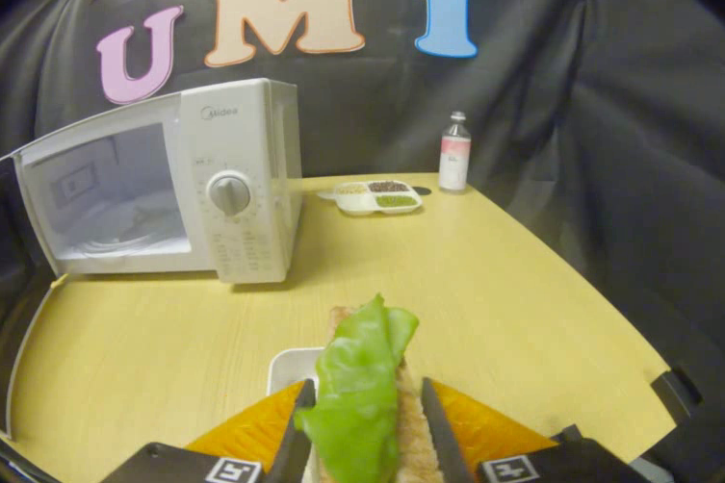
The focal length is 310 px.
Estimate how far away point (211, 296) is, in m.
0.343
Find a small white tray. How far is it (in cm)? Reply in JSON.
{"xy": [289, 366], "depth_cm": 22.4}
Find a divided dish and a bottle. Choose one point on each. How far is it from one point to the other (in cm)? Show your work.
Divided dish: pixel (375, 195), depth ≈ 59.1 cm
Bottle: pixel (454, 152), depth ≈ 57.9 cm
Offset in the image plane ≈ 19.4 cm
Depth offset = 59.1 - 57.9 = 1.2 cm
Distance = √(offset in the image plane² + depth offset²) = √(19.4² + 1.2²) = 19.4 cm
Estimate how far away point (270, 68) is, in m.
0.540
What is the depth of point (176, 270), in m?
0.354
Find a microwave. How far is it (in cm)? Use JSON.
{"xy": [230, 145], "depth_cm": 25.7}
